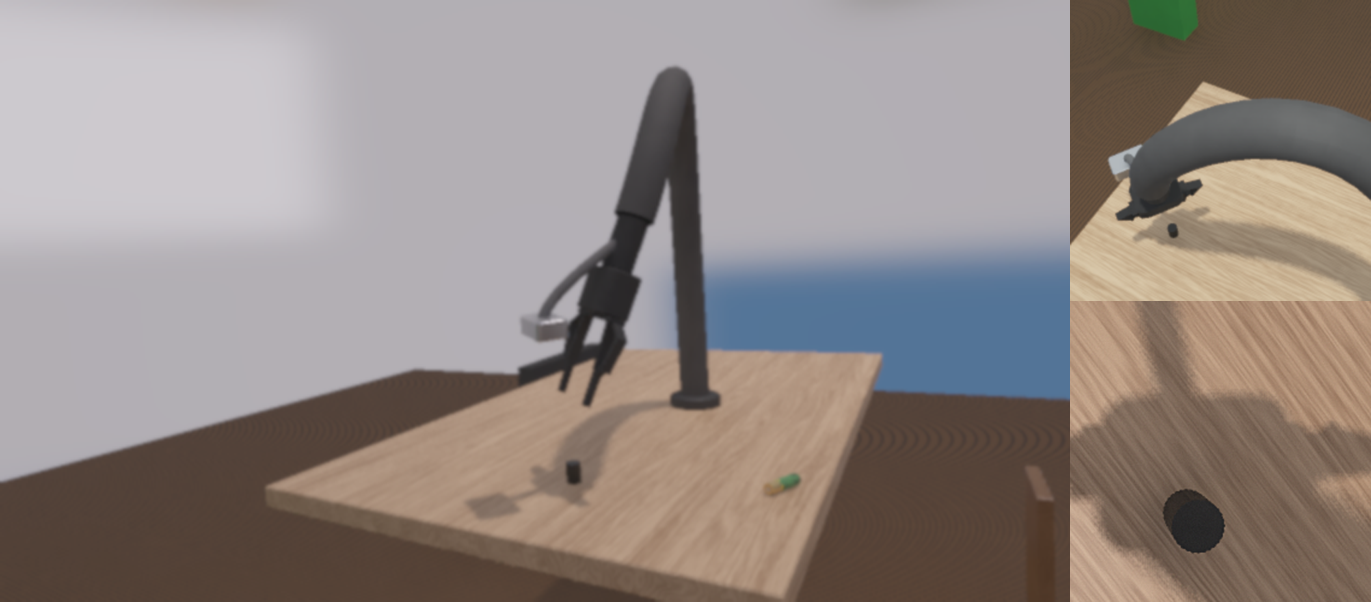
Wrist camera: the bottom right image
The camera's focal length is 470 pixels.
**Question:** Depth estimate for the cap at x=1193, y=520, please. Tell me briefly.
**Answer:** The cap at x=1193, y=520 appears at a camera distance of 17.1 centimeters.

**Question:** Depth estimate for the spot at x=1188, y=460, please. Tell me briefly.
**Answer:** The spot at x=1188, y=460 appears at a camera distance of 19.5 centimeters.

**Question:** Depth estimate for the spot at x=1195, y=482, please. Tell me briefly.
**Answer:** The spot at x=1195, y=482 appears at a camera distance of 19.7 centimeters.

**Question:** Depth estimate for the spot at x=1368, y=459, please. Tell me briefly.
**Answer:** The spot at x=1368, y=459 appears at a camera distance of 21.4 centimeters.

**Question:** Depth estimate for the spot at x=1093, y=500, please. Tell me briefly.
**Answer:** The spot at x=1093, y=500 appears at a camera distance of 18.7 centimeters.

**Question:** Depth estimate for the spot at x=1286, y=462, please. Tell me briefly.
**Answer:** The spot at x=1286, y=462 appears at a camera distance of 20.5 centimeters.

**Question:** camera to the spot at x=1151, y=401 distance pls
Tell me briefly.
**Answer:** The estimated depth of the spot at x=1151, y=401 from the camera is 19.0 centimeters.

